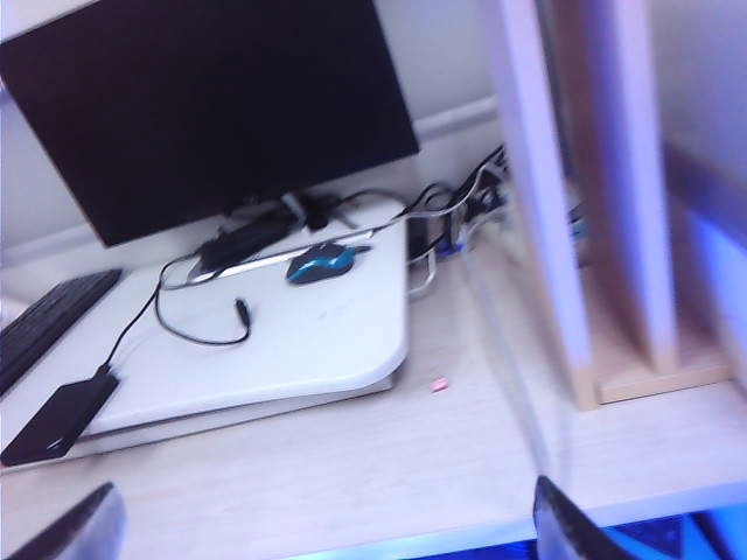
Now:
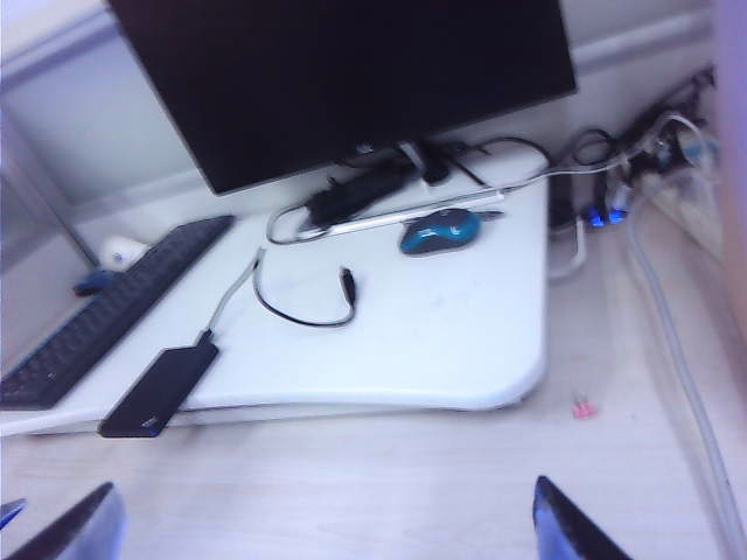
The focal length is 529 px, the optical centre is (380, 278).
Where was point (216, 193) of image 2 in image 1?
[106, 246]
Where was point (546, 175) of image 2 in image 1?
[404, 217]
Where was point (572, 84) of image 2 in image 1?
[416, 147]
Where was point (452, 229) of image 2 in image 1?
[329, 259]
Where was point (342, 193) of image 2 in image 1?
[230, 240]
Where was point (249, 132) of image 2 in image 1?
[141, 187]
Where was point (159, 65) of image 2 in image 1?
[52, 128]
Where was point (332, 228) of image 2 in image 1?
[222, 271]
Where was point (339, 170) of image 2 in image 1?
[226, 221]
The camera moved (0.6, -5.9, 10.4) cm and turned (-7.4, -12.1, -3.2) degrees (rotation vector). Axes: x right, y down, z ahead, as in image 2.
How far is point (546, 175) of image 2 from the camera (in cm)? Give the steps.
Match in image 1: (404, 217)
Lens distortion: small
Without the rotation = (404, 217) rotated by (7.4, 12.1, 3.2) degrees = (526, 148)
Disparity in y = 148 - 175 = -27 px
Pixels from centre = 148 - 278 = -130 px
Depth = (focal length * move down - pixels from centre * move ahead) / disparity = (529 * (-5.9) - (-130) * 10.4) / (-27) = (-3121.1 - (-1352)) / (-27) = -1769.1 / (-27) = 65.5 cm
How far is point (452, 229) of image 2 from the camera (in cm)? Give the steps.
Match in image 1: (329, 259)
Lens distortion: small
Without the rotation = (329, 259) rotated by (7.4, 12.1, 3.2) degrees = (444, 190)
Disparity in y = 190 - 229 = -39 px
Pixels from centre = 190 - 278 = -88 px
Depth = (focal length * move down - pixels from centre * move ahead) / disparity = (529 * (-5.9) - (-88) * 10.4) / (-39) = (-3121.1 - (-915.2)) / (-39) = -2205.9 / (-39) = 56.6 cm
